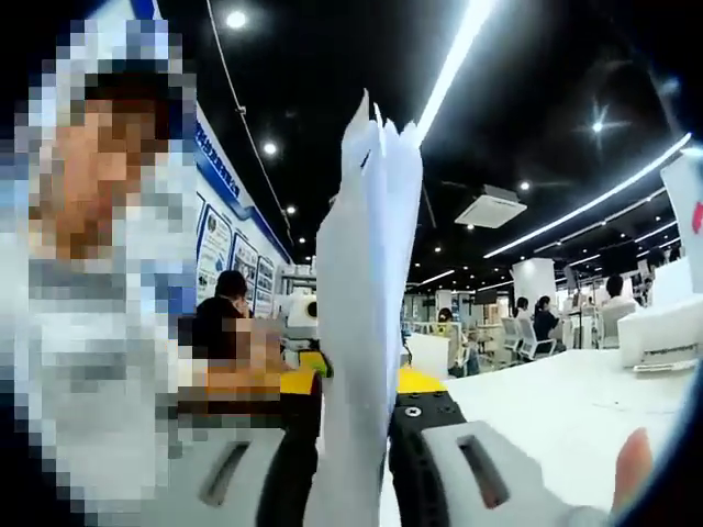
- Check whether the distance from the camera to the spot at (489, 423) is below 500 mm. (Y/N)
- Y.
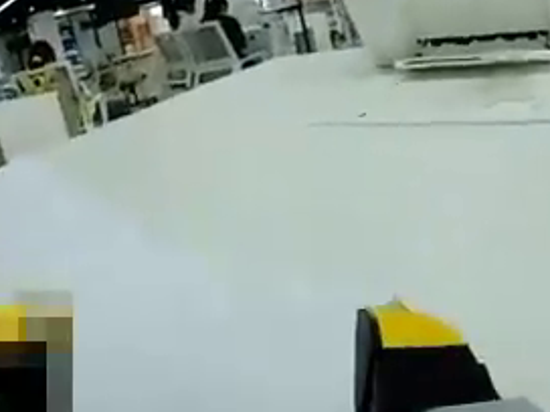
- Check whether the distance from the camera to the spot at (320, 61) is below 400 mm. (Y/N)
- N.
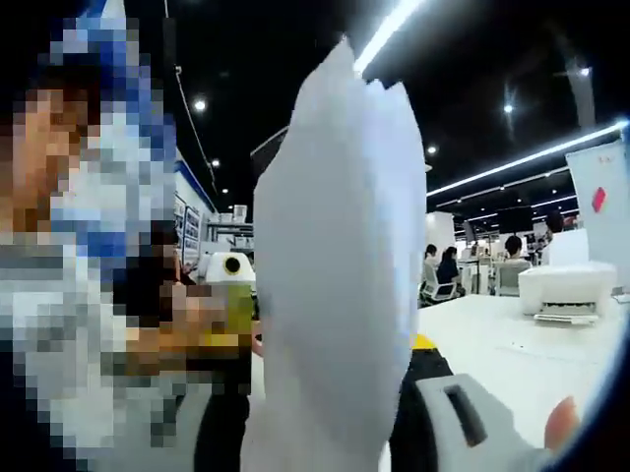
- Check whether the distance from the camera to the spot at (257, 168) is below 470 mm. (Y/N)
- N.
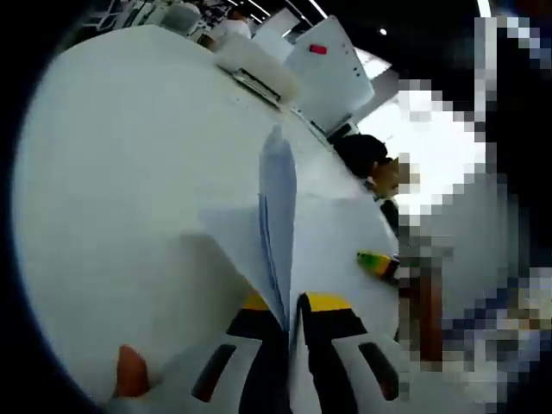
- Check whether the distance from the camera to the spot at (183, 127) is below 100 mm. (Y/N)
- N.
